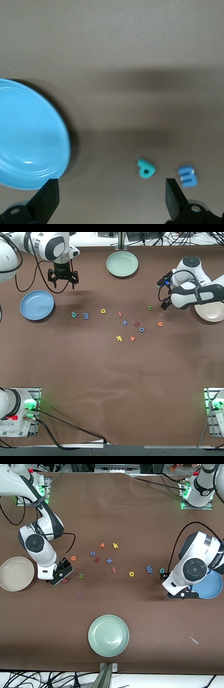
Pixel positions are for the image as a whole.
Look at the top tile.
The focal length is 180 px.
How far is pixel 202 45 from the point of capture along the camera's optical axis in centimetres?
22.5

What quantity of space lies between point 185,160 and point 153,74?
14.8cm

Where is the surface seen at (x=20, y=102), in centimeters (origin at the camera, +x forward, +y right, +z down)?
(29.7, -14.5, -1.5)

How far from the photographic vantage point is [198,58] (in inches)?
9.08

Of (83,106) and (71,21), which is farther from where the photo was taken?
(83,106)

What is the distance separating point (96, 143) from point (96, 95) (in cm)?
8.2

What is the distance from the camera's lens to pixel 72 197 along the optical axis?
35.1cm

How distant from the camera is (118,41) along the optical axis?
9.59 inches

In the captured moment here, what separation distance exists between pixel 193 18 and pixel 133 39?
0.256 ft

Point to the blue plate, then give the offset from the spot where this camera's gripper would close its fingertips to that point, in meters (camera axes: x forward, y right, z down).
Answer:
[1,121], offset (0.153, -0.187, -0.048)

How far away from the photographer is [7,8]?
0.258m

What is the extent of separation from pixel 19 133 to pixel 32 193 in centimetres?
13.7

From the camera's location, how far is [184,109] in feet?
0.840

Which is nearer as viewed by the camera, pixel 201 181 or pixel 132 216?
pixel 201 181

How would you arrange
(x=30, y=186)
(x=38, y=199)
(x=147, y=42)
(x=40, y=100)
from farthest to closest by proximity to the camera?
(x=30, y=186), (x=40, y=100), (x=147, y=42), (x=38, y=199)

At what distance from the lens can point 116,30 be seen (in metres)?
0.240

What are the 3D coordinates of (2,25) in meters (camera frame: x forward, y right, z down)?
(0.267, -0.154, -0.123)

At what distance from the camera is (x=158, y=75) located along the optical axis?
248 millimetres
